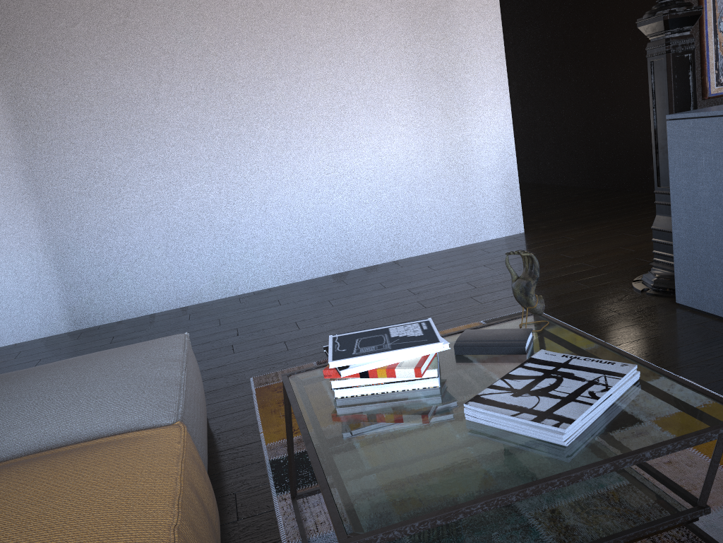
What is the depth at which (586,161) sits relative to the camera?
21.4 ft

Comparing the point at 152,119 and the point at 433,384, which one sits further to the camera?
the point at 152,119

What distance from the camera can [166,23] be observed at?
4.04 meters

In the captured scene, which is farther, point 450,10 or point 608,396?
point 450,10

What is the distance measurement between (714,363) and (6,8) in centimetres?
423

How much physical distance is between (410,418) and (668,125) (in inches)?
78.9

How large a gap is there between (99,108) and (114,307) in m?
1.32

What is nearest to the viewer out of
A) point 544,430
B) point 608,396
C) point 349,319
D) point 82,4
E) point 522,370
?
point 544,430

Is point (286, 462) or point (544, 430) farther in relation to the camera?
point (286, 462)

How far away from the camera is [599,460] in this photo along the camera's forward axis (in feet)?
3.41

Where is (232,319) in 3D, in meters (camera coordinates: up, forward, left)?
(-0.27, 3.86, 0.79)

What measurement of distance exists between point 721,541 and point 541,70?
6.41 m

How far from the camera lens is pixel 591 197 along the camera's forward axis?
235 inches

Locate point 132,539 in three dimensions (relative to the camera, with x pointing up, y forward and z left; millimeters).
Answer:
(-462, 1096, 401)

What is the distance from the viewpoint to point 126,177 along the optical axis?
4146mm

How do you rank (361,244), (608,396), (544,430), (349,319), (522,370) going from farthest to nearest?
(361,244)
(349,319)
(522,370)
(608,396)
(544,430)

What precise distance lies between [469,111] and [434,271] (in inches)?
51.2

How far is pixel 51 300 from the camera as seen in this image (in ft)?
13.7

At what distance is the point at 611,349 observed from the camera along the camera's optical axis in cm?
147

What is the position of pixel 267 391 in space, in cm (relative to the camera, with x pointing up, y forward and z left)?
(-48, 262, 39)

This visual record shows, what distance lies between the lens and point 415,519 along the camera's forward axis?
0.97 m

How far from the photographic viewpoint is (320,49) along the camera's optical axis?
14.1 ft

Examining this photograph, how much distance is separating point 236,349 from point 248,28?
221 centimetres
